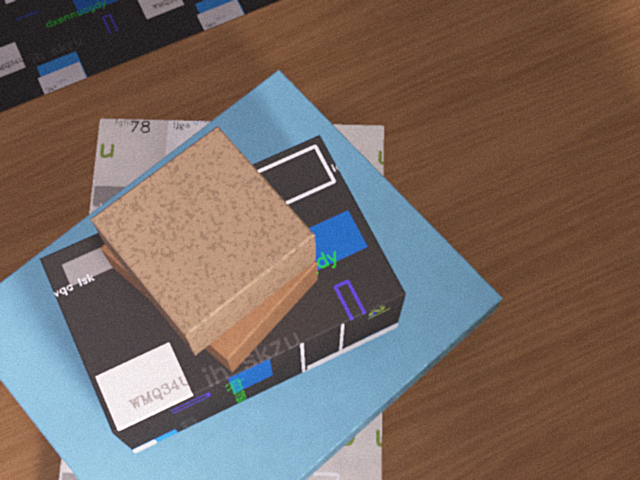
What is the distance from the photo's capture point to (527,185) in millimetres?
564

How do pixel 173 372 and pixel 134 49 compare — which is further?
pixel 134 49

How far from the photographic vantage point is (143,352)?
430 mm

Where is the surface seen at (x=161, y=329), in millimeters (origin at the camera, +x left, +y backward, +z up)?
(68, -433, -38)

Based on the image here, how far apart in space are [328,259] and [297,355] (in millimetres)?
45

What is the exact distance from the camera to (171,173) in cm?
39.7

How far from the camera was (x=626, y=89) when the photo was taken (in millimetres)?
585

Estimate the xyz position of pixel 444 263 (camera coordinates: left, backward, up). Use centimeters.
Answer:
(-6.2, -50.4, -1.2)

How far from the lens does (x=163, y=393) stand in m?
0.424

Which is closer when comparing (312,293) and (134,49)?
(312,293)

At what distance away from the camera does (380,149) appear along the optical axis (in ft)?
1.820

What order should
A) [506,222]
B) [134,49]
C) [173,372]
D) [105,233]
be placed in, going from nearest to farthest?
[105,233] < [173,372] < [506,222] < [134,49]

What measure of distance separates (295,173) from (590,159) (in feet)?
0.653

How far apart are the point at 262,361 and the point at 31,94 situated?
125.5 centimetres

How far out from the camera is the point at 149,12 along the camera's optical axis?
5.338 ft

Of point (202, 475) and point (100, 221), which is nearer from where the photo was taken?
point (100, 221)

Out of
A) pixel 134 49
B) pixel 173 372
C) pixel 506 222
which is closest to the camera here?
pixel 173 372

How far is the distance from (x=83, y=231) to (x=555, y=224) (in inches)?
9.99

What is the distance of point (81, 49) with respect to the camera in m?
1.604

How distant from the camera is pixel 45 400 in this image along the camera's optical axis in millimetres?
481

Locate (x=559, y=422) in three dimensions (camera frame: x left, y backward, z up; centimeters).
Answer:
(-12.3, -51.9, -9.4)

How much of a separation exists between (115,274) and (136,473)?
0.098 m

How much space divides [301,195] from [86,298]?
4.13 inches
